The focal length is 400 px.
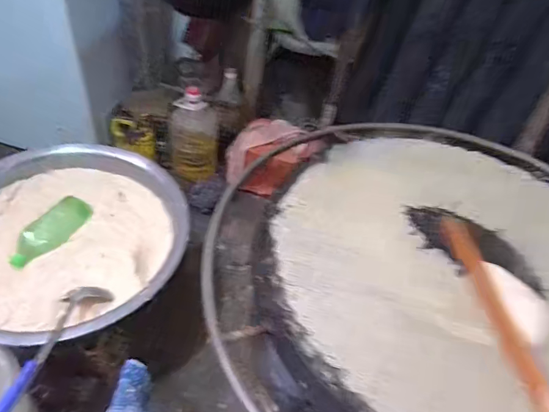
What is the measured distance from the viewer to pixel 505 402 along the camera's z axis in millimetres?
528

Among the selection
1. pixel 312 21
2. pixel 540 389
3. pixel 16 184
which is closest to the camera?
pixel 540 389

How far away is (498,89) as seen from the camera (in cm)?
117.9

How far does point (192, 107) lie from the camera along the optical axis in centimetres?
131.0

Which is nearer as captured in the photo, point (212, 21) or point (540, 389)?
point (540, 389)

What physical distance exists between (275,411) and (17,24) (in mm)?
1997

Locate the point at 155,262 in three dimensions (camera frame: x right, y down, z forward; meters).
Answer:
(-0.262, 0.123, 0.826)

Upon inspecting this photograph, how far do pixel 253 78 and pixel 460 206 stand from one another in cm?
83.9

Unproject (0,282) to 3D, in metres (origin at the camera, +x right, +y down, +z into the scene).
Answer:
(-0.539, 0.150, 0.696)

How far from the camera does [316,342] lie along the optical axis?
1.761ft

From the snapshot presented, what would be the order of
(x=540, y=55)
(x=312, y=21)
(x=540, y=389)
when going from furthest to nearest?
(x=312, y=21)
(x=540, y=55)
(x=540, y=389)

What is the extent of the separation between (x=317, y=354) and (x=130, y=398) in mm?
265

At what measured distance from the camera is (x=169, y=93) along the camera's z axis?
4.437ft

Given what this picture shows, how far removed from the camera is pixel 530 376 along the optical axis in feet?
1.765

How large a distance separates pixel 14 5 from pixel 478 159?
194.1 centimetres

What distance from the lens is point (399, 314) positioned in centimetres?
60.3

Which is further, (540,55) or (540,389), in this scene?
(540,55)

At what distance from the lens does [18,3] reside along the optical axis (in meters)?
1.710

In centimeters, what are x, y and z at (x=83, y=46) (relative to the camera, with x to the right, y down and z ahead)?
(-60.6, -49.9, 121.2)

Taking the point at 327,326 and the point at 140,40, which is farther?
the point at 140,40

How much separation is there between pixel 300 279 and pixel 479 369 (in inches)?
10.02

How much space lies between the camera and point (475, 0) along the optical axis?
1170 mm

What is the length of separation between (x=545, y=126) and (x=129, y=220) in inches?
40.71
